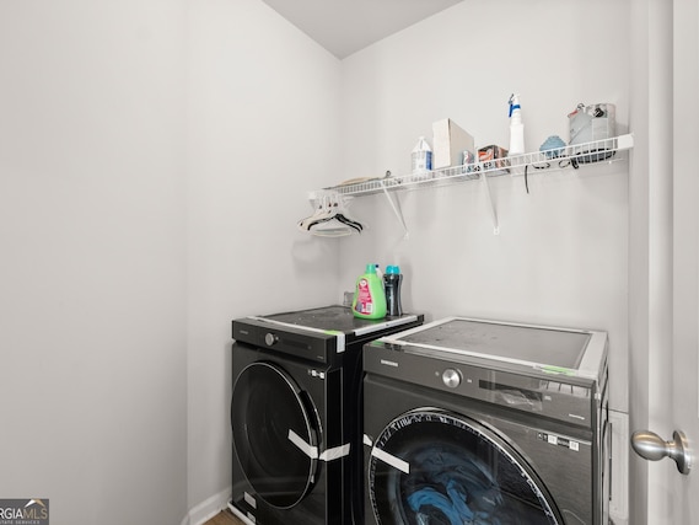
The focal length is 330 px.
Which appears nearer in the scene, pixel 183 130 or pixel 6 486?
pixel 6 486

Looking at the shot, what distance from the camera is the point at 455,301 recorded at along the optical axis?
1.95m

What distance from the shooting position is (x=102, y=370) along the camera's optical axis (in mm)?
1342

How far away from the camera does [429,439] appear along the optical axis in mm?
1111

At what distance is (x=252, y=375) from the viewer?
5.42 feet

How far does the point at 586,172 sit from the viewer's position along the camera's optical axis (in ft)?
4.98

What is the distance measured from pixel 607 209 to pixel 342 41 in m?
2.05

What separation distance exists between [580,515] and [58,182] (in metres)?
1.95

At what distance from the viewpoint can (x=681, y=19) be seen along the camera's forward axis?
1.97ft

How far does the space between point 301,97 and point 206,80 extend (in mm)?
681

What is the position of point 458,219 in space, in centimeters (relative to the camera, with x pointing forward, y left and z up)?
(194, -66, 26)

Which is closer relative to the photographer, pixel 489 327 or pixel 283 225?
pixel 489 327

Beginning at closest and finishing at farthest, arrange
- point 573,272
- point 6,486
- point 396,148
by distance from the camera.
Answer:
point 6,486, point 573,272, point 396,148

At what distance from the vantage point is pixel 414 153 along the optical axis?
179 centimetres

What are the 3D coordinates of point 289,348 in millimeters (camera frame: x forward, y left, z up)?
(1488, 265, -385)

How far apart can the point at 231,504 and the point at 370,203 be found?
196cm

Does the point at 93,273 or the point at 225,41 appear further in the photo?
the point at 225,41

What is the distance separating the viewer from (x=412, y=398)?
1.17 m

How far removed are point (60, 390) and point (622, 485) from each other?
232 centimetres

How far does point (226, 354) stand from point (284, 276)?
581mm

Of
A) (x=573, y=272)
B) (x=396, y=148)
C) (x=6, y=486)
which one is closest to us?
(x=6, y=486)

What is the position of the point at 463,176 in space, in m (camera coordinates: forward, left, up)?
(1.72, -0.61, 0.45)

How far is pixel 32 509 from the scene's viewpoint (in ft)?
3.84
